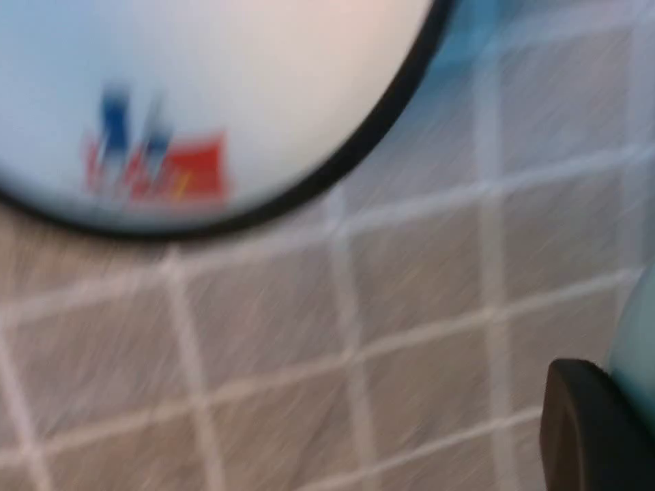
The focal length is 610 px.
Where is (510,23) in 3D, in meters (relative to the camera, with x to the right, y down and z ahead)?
(0.049, -0.060, 0.164)

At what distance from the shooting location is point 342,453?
0.651 feet

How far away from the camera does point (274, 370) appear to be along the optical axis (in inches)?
7.34

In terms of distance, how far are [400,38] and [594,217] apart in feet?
0.350

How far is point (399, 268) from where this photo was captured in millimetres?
183

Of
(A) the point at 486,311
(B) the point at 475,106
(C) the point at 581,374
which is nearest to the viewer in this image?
(C) the point at 581,374

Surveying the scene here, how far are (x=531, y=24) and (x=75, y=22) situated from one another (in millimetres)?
113

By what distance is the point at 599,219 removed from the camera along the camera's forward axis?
0.189 metres

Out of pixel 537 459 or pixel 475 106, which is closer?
pixel 475 106

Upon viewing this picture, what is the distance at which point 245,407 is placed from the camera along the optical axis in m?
0.188

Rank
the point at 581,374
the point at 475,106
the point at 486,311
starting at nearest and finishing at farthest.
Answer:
the point at 581,374 < the point at 475,106 < the point at 486,311

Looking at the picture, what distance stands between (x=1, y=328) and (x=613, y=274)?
182 millimetres

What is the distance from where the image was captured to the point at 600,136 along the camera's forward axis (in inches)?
7.07

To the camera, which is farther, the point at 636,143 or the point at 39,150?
the point at 636,143

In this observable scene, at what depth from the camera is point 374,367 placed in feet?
0.629

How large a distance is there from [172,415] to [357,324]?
0.199 feet

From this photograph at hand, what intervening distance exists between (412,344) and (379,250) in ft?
0.110

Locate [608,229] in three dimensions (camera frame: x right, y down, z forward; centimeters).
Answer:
(8.9, -0.5, 19.0)

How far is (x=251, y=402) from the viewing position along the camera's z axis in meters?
0.188

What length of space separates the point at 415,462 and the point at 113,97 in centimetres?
14.8

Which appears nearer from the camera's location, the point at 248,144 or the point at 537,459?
the point at 248,144

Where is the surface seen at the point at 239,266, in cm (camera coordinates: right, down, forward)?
(-2.5, 0.6, 17.5)

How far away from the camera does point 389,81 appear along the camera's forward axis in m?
0.114
